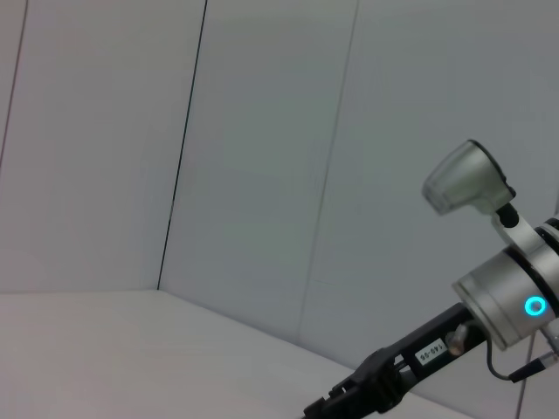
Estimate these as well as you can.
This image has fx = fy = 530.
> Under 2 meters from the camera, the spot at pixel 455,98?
yes
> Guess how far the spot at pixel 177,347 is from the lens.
Close to 0.840 meters.
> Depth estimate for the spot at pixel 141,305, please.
Maybe 1.046 meters.
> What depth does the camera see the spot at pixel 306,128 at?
Maybe 1.029 meters.
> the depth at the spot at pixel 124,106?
About 1.078 meters from the camera.
